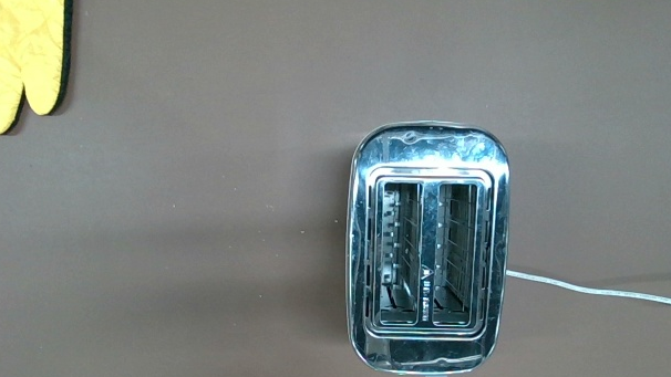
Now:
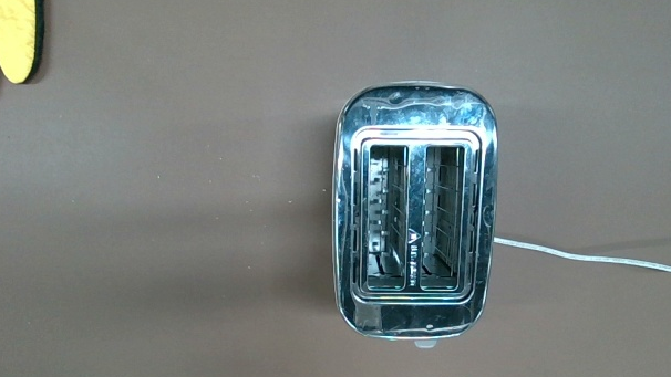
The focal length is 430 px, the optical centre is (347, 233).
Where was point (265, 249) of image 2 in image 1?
[276, 278]
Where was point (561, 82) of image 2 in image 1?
[570, 118]
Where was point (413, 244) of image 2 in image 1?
[426, 280]
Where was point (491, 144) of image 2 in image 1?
[502, 182]
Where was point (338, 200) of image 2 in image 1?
[352, 235]
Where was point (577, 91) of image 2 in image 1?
[586, 127]
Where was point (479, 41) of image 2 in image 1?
[490, 78]
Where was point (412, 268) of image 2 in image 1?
[425, 303]
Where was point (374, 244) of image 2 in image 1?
[386, 277]
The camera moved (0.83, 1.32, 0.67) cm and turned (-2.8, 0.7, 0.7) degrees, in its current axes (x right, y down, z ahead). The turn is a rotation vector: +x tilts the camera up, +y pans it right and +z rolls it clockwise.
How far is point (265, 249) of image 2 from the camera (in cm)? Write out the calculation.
In image 1: (276, 278)
Lens distortion: small
Corrected for the turn = (276, 278) rotated by (2.8, -0.7, -0.7) degrees = (271, 258)
Parallax in y = 258 - 249 = 9 px, too small to triangulate
Depth ≈ 59.4 cm
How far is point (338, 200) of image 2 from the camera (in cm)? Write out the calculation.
In image 1: (352, 235)
Lens distortion: small
Corrected for the turn = (352, 235) rotated by (2.8, -0.7, -0.7) degrees = (347, 214)
Parallax in y = 214 - 200 = 14 px
Pixels from centre = 214 - 233 = -19 px
Depth = (focal length * move down - pixels from centre * move ahead) / parallax = (430 * 1.32 - (-19) * 0.67) / 14 = (567.6 - (-12.73)) / 14 = 580.33 / 14 = 41.5 cm
